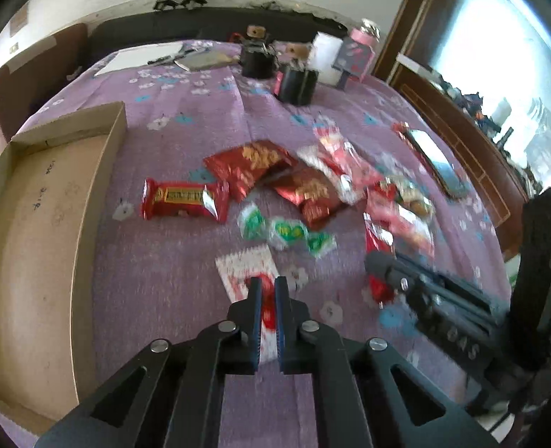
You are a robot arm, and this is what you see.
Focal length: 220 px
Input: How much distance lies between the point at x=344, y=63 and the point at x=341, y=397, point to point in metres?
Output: 0.464
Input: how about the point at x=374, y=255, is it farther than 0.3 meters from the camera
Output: no
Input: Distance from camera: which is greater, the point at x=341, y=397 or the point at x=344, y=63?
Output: point at x=344, y=63
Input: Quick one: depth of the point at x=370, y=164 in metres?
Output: 0.250
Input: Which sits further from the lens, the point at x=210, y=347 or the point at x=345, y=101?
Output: point at x=345, y=101
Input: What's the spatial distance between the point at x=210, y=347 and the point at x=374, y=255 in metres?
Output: 0.126
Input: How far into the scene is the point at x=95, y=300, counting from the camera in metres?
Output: 0.105
